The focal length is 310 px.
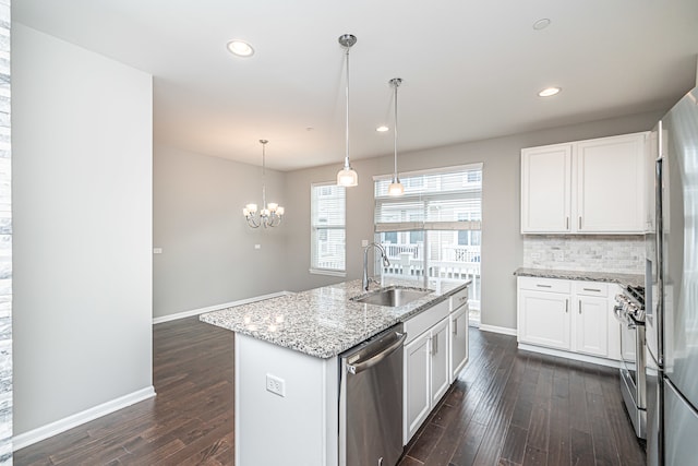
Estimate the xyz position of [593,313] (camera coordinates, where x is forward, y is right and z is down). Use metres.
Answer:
(3.26, 2.61, 0.86)

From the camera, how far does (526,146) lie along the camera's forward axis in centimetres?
407

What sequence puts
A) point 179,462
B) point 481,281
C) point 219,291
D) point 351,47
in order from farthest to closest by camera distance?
point 219,291
point 481,281
point 351,47
point 179,462

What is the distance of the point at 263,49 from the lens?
2242 mm

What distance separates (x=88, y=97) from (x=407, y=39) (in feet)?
7.74

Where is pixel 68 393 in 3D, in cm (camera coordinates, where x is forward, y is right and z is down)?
(217, -199, 114)

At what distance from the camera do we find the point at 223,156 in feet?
17.5

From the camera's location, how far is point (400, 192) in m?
2.64

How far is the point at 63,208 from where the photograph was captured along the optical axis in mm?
2146

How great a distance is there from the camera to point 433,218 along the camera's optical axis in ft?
15.8

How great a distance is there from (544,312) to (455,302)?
1607mm

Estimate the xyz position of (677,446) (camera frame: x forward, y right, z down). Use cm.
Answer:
(118, 127, 83)

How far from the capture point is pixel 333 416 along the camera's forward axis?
136 centimetres

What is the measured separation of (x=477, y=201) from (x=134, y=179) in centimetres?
413

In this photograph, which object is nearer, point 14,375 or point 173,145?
point 14,375

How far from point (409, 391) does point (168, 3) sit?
276 centimetres

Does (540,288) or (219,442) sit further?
(540,288)

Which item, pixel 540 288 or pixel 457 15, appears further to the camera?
pixel 540 288

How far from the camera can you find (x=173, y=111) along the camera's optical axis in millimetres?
3400

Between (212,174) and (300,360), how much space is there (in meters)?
4.76

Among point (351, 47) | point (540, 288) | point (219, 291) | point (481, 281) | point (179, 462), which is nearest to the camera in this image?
point (179, 462)

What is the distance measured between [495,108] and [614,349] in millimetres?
2796

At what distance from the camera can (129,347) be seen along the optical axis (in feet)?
8.17
